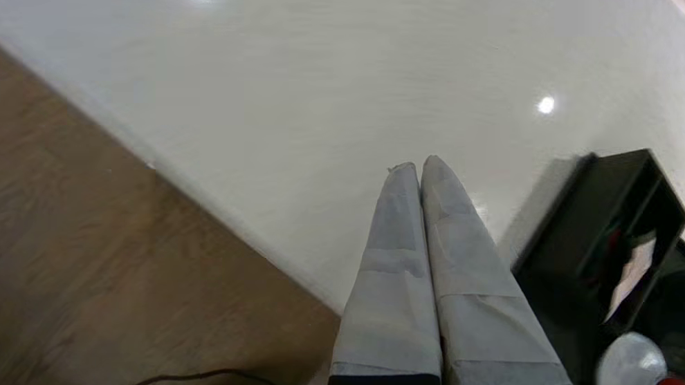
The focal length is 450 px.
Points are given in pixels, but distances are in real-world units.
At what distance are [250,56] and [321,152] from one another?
0.383 feet

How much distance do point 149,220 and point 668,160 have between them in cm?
106.5

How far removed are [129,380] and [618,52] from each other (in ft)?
3.898

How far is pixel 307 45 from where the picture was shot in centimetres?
47.0

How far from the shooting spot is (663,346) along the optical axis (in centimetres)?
51.7

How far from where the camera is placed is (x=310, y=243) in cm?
44.9

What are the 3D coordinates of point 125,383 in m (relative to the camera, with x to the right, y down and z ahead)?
(-0.506, 0.450, 1.077)

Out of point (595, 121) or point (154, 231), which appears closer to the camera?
point (595, 121)

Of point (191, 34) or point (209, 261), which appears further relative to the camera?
point (209, 261)

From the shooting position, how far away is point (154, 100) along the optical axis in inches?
16.90

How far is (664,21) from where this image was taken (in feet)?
1.970

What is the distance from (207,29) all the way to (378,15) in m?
0.180

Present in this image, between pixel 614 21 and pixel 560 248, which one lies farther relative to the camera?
pixel 614 21

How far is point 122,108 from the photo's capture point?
1.387ft

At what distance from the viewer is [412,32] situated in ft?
1.645

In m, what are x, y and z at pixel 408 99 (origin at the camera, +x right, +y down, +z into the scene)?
(0.074, -0.103, 0.493)

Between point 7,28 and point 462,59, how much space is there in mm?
441

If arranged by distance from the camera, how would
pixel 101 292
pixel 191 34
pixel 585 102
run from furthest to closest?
pixel 101 292 > pixel 585 102 > pixel 191 34

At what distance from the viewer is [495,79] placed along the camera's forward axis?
52.4 centimetres

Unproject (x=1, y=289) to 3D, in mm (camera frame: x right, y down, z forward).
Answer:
(-746, 215, 1032)

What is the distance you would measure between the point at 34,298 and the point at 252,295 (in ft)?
1.558

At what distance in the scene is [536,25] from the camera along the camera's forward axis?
546mm

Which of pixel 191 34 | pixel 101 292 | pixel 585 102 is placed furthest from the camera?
pixel 101 292
